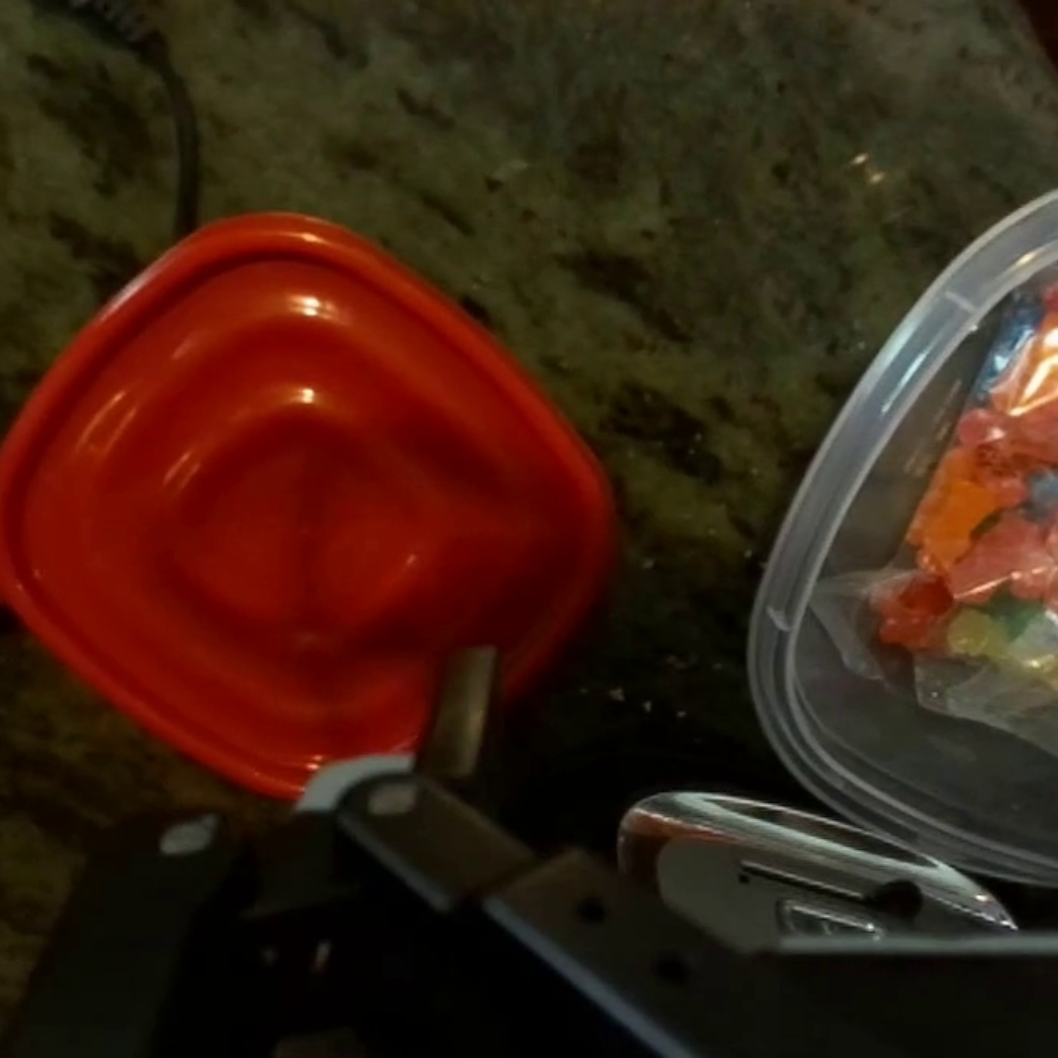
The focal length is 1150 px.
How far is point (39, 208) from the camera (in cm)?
30.2
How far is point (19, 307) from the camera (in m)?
0.313
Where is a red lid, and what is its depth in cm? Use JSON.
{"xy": [291, 485], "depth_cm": 32.6}
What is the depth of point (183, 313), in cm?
30.3
